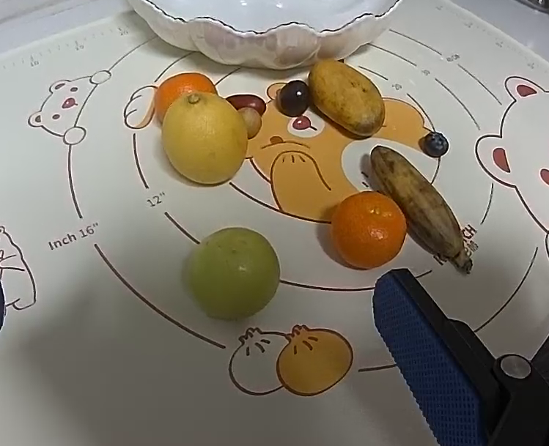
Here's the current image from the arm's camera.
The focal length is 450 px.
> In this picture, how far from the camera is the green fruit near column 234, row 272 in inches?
8.8 in
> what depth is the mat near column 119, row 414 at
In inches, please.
8.1 in
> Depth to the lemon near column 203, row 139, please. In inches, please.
10.2 in
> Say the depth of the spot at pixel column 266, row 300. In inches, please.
9.2 in
